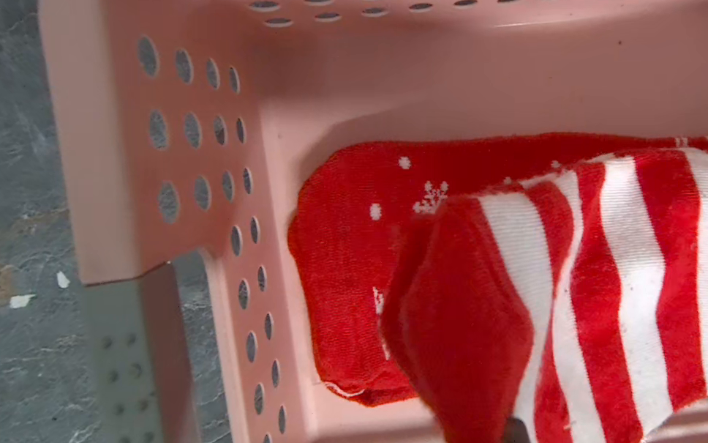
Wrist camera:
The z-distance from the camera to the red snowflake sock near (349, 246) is 0.175 meters.
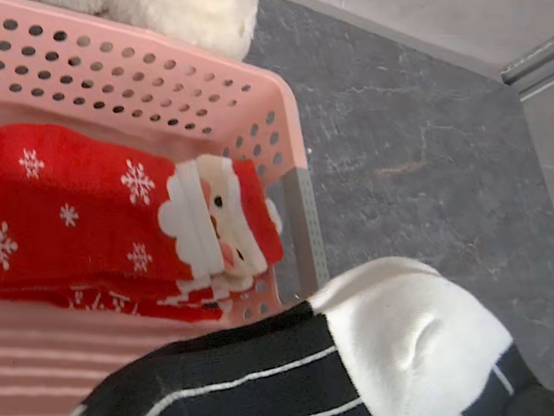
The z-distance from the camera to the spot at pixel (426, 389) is 0.181 meters.
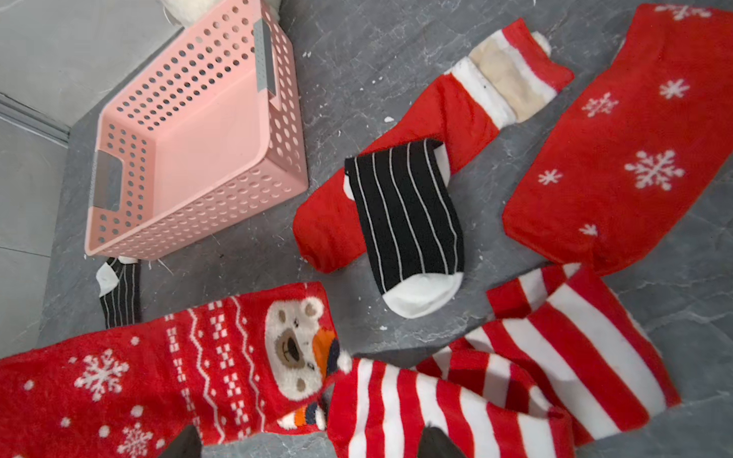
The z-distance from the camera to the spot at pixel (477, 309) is 0.260 meters.
